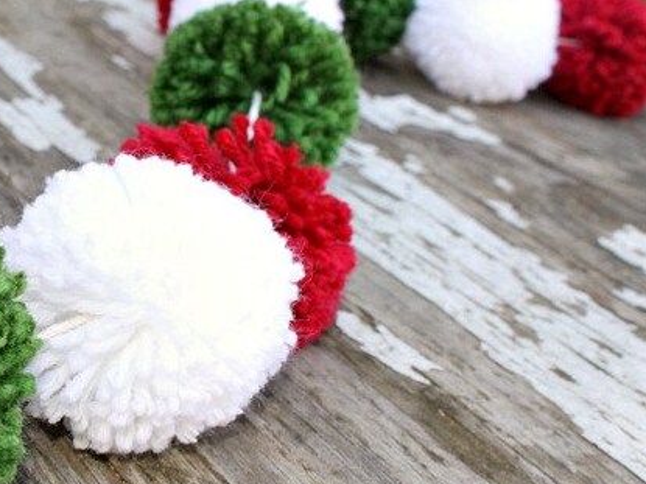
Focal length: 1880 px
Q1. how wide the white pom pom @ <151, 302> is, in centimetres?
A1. 5.8cm

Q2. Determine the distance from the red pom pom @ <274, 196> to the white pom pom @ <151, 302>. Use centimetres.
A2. 5.4cm

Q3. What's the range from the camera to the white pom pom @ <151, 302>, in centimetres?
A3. 37.3cm

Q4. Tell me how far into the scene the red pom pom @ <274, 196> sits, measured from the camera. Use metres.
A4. 0.413m

